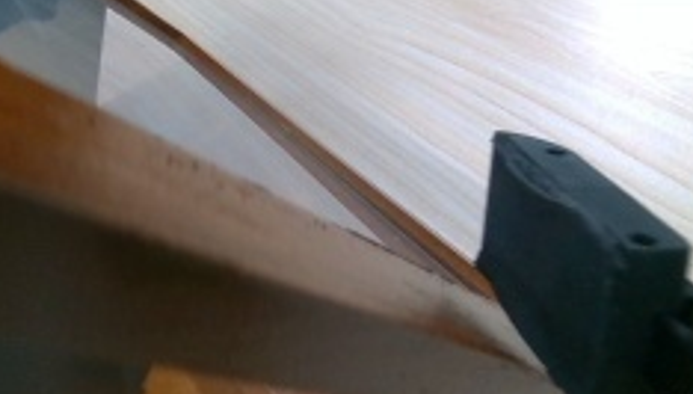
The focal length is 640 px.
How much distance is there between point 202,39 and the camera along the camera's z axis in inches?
17.00

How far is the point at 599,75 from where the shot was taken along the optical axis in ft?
1.091

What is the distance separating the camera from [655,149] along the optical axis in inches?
11.61

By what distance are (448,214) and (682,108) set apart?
0.119 m

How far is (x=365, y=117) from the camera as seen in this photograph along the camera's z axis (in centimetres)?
34.6

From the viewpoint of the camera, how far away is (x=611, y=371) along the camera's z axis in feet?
0.246

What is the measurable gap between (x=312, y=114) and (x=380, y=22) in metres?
0.088

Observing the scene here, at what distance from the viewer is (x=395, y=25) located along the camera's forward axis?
15.66 inches

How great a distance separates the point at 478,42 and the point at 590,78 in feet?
0.216

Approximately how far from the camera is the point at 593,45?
1.143ft

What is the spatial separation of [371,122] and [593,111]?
10.7 centimetres

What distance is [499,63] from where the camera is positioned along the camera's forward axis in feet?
1.160

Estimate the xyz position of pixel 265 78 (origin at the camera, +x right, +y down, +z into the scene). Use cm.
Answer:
(-5.1, -7.3, 38.8)

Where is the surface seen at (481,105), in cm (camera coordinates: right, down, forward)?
(6.8, -4.8, 33.5)

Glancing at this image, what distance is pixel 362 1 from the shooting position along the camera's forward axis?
0.423m

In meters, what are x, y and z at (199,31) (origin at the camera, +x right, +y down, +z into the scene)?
(-0.104, -0.118, 0.441)
